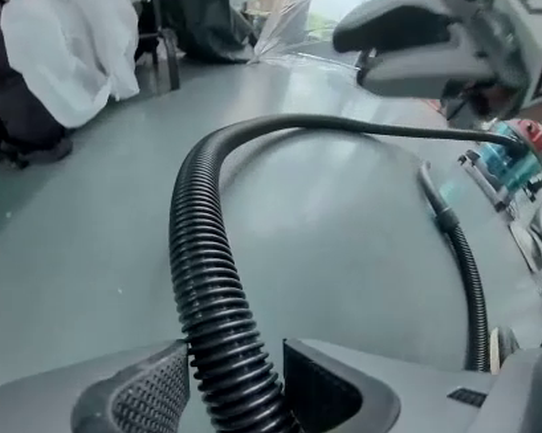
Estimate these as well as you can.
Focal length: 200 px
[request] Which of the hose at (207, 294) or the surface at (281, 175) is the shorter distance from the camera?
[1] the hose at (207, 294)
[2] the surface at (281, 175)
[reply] [1]
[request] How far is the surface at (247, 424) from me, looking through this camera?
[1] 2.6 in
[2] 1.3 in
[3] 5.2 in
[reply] [1]
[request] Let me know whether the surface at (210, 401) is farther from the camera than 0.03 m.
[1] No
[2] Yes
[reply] [2]
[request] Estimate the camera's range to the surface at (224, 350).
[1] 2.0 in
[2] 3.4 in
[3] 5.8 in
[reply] [2]
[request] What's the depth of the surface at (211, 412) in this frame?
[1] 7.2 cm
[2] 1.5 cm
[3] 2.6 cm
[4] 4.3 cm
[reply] [1]
